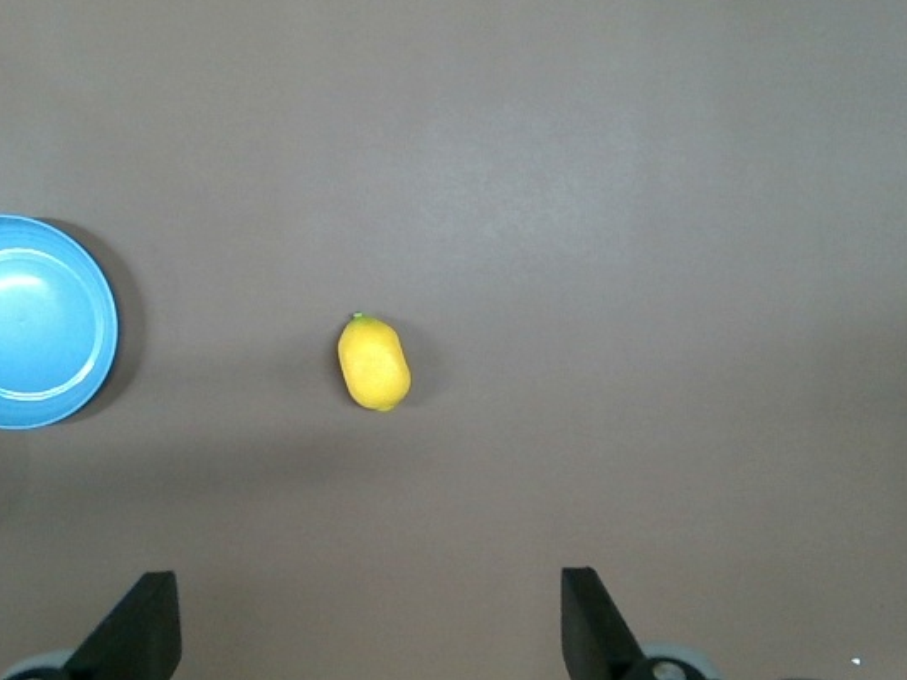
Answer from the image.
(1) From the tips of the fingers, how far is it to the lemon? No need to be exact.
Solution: roughly 41 cm
